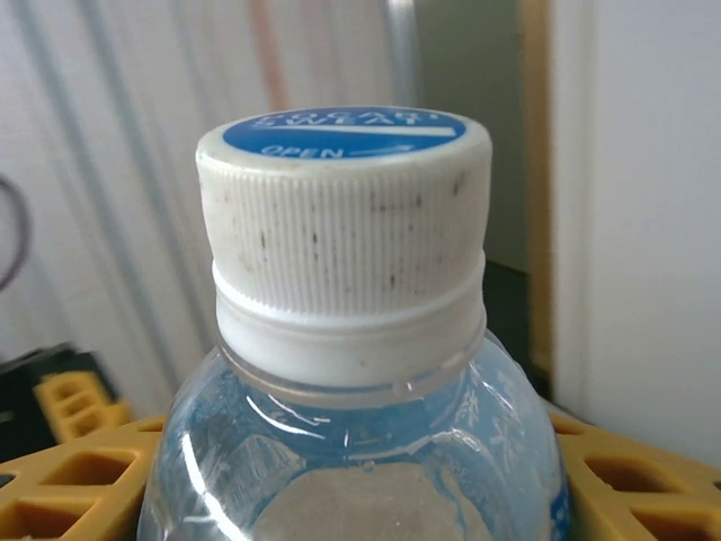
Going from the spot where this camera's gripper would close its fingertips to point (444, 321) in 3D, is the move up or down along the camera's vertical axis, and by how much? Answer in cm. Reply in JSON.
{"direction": "up", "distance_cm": 2.6}

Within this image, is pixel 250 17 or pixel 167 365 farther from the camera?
pixel 167 365

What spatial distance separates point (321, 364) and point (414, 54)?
2.721 feet

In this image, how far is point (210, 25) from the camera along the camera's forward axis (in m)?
0.648

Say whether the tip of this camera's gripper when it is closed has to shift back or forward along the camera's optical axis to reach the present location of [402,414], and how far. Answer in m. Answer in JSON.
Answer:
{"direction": "back", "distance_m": 0.028}

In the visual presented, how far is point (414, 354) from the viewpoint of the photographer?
2.54 inches

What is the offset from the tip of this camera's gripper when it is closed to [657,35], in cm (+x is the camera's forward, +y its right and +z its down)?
(42.1, 35.0, -30.5)

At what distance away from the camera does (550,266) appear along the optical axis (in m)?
0.766

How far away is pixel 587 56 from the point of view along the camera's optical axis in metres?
0.595

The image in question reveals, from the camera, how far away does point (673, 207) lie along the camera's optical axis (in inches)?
22.13

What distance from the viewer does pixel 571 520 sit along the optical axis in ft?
0.200

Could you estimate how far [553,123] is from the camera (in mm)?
666

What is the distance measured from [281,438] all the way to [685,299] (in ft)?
2.256

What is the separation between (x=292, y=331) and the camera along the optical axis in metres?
0.062

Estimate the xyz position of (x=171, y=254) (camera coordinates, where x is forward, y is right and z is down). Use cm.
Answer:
(70.4, -29.6, -2.2)

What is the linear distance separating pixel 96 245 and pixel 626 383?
85.5cm

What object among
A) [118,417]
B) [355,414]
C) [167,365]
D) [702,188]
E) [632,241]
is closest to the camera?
[355,414]

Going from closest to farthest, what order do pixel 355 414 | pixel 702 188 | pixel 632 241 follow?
pixel 355 414 < pixel 702 188 < pixel 632 241

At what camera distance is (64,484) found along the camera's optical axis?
6.5 centimetres

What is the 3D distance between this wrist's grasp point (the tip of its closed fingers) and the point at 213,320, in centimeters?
71.6

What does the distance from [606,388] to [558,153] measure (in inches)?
15.99

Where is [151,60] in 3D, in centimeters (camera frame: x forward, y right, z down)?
(62.4, -29.3, -29.4)

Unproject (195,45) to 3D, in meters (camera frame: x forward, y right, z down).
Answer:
(0.645, -0.238, -0.325)

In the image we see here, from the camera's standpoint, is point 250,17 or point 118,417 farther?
point 250,17

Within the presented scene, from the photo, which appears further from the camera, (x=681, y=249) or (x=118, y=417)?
(x=681, y=249)

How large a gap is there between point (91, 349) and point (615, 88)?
839mm

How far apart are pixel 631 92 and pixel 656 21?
8.0 centimetres
